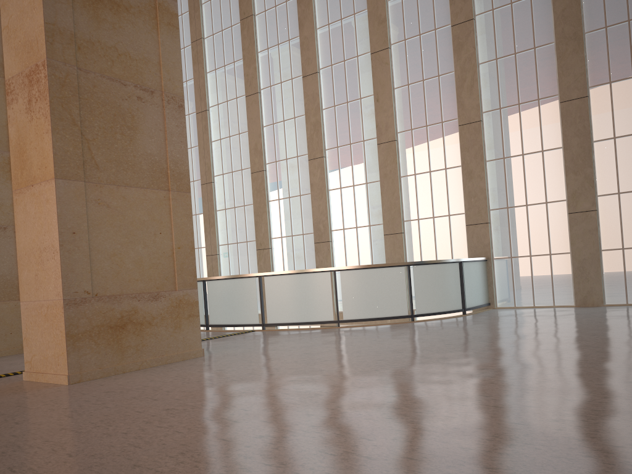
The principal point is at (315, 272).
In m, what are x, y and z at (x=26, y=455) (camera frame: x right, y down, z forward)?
(-2.81, 1.77, 5.31)

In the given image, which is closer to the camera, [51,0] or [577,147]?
[51,0]

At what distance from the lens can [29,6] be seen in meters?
9.57

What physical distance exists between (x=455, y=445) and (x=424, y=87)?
57.6ft

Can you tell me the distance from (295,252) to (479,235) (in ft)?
26.9

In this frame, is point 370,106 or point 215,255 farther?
point 215,255

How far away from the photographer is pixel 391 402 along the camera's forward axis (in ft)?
20.9

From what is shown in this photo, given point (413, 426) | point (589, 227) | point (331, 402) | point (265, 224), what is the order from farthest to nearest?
1. point (265, 224)
2. point (589, 227)
3. point (331, 402)
4. point (413, 426)

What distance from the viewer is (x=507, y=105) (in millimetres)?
18269

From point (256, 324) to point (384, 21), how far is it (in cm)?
1256

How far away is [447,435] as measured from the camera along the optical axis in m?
4.98

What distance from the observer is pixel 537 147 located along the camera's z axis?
699 inches

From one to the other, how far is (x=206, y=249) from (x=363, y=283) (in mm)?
12856

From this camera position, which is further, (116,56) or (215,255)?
(215,255)

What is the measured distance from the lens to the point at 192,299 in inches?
457

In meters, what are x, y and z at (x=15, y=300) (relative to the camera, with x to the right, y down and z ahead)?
(-8.30, 0.77, 15.07)

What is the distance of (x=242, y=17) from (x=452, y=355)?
20957 millimetres

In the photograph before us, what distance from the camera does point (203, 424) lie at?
600 centimetres

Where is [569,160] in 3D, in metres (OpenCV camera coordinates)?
(7.92, -3.52, 17.08)

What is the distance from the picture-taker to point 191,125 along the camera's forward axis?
27259 millimetres

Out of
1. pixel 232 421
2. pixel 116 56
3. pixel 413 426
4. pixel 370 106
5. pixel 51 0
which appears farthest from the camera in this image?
pixel 370 106

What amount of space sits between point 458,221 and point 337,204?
204 inches

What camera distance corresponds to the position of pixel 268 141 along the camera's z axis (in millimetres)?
24403
